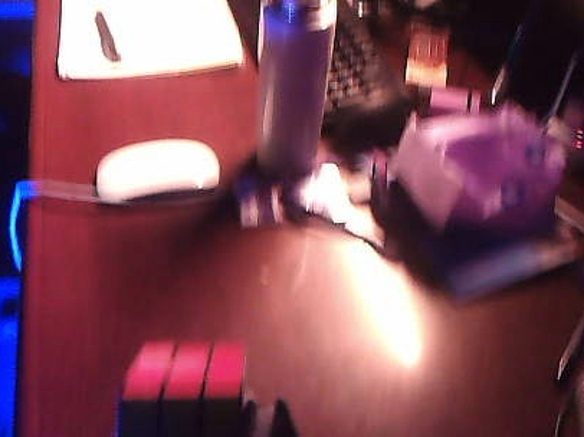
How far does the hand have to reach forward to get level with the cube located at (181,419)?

Along where the gripper points, the separation between its tips and the cube located at (181,419) is 0.136 meters.

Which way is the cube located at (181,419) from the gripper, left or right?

To bring the tool in line with the cube located at (181,419), nudge it left.

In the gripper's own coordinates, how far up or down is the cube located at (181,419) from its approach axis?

In the gripper frame, the vertical correction needed to align with the cube located at (181,419) is 0.184 meters down.

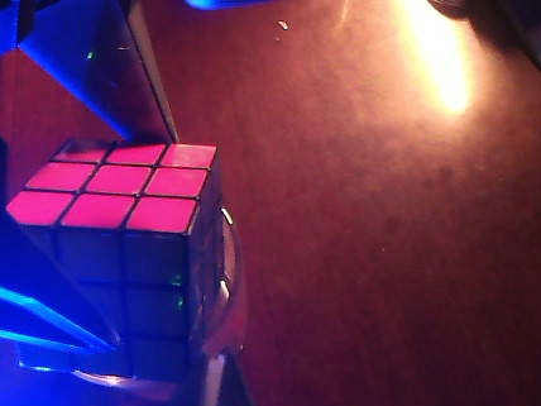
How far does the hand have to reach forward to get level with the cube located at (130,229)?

Along where the gripper points, the separation between its tips and the cube located at (130,229) is 0.065 meters.

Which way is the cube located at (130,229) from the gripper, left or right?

To bring the tool in line with the cube located at (130,229), nudge it left.

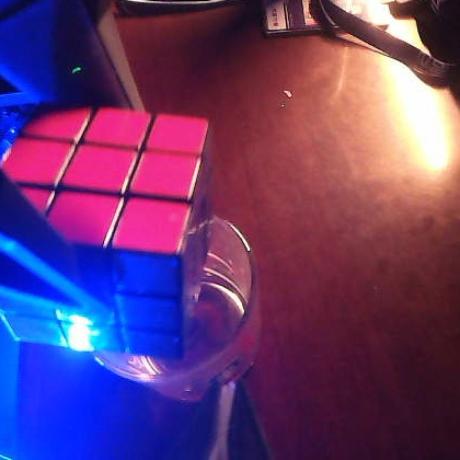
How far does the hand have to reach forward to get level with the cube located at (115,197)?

Along where the gripper points, the separation between its tips and the cube located at (115,197) is 0.057 meters.

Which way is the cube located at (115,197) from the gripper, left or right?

To bring the tool in line with the cube located at (115,197), nudge it left.

